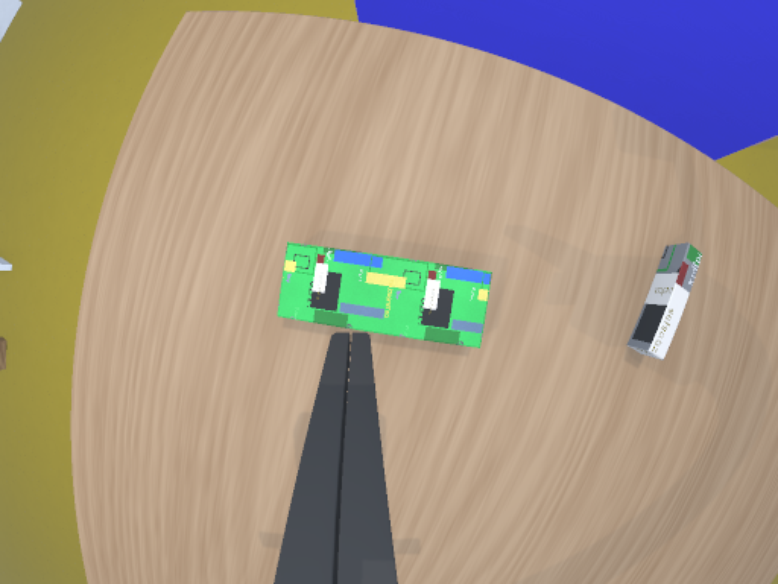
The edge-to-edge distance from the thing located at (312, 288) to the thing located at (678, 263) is 106 mm.
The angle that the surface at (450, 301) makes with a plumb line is 90 deg.
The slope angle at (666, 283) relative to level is 89 deg.
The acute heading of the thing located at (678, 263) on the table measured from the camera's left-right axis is 63 deg.
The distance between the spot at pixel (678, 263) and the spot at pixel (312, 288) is 223 mm.
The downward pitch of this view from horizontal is 87 deg.
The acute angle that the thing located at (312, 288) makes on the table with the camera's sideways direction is 9 deg.
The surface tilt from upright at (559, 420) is 90 deg.
